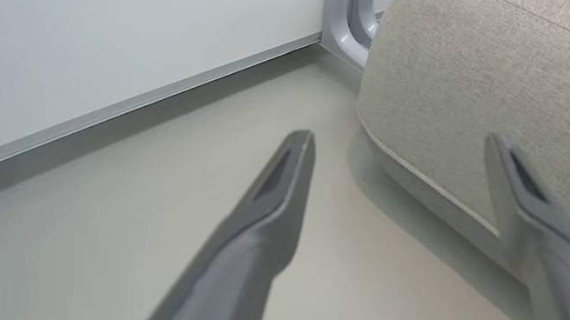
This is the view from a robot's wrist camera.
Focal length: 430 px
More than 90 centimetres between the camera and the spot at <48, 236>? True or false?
False
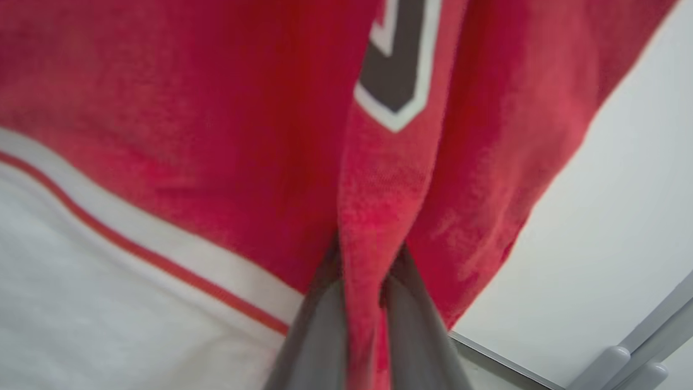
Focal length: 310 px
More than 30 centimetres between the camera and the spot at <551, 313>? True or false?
True
